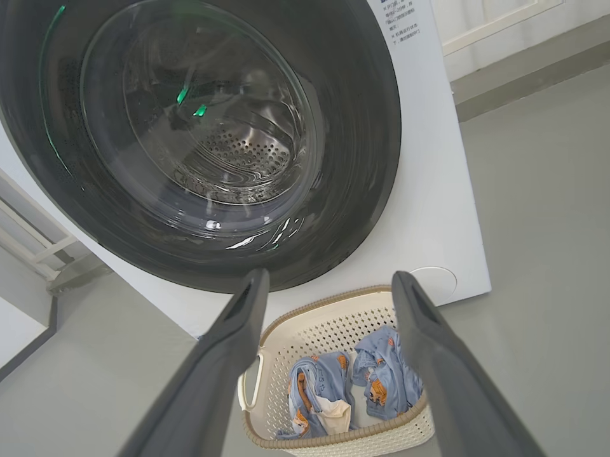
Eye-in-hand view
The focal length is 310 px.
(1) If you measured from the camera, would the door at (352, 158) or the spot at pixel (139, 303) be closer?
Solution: door at (352, 158)
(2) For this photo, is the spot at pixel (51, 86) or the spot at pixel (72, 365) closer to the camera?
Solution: spot at pixel (51, 86)
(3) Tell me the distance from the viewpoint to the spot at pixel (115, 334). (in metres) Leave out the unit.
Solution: 1.064
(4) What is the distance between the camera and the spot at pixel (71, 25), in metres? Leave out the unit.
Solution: 0.307
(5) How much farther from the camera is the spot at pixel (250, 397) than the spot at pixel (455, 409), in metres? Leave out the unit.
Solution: 0.411
